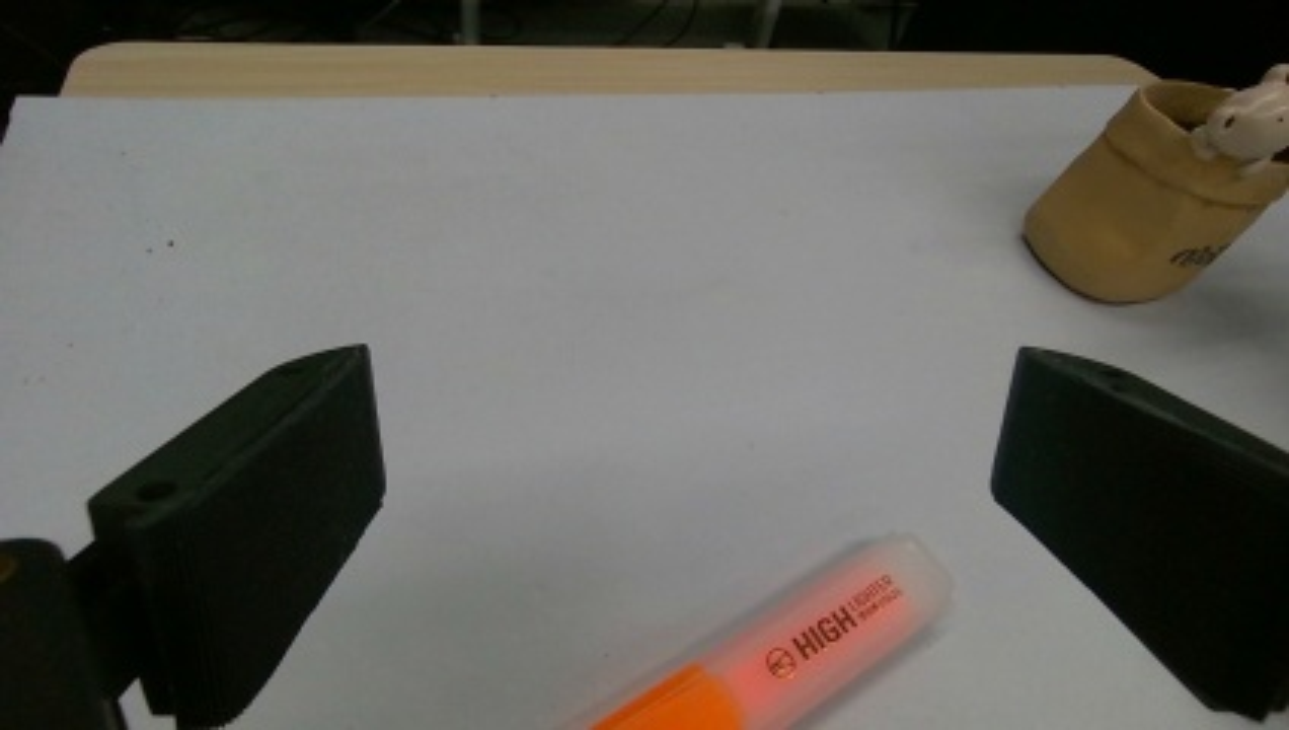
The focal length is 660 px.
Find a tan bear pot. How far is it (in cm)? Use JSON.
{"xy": [1144, 211], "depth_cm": 28.3}
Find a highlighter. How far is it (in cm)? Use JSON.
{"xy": [788, 658], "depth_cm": 16.9}
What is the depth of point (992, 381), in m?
0.266
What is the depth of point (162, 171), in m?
0.258
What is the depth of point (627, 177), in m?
0.311
